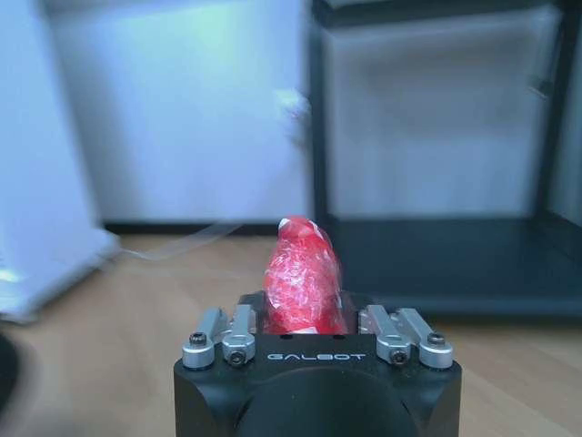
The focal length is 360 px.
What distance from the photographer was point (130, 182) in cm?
117.1

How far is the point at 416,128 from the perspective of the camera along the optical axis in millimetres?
941

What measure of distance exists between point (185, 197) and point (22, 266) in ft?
1.65

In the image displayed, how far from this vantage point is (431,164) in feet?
3.17

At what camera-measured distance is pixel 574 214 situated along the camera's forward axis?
0.87 metres

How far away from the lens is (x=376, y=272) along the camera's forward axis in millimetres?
733

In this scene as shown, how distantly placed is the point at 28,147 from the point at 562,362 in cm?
108.8

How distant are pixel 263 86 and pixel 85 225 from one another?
601 millimetres

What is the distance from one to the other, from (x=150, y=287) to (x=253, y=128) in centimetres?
51.8

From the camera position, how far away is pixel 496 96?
34.60 inches

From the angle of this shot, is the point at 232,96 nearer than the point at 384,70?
No

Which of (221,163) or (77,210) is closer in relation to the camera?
(77,210)

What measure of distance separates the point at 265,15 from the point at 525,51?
2.101 feet

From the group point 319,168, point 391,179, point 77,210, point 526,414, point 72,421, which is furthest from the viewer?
point 391,179

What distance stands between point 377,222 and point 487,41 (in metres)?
0.51

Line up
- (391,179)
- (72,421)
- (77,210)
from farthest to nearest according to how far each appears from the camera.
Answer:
1. (391,179)
2. (77,210)
3. (72,421)

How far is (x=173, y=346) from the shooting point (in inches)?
27.26

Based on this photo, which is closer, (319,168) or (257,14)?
(319,168)

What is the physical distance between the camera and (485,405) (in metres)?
0.51

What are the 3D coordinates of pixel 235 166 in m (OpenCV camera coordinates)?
(-0.152, -0.166, 1.078)

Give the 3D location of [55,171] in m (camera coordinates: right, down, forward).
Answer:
(-0.539, -0.115, 0.821)

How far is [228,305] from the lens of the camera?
2.649 feet

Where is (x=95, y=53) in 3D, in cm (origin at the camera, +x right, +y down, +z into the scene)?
(-56.3, -49.4, 103.6)
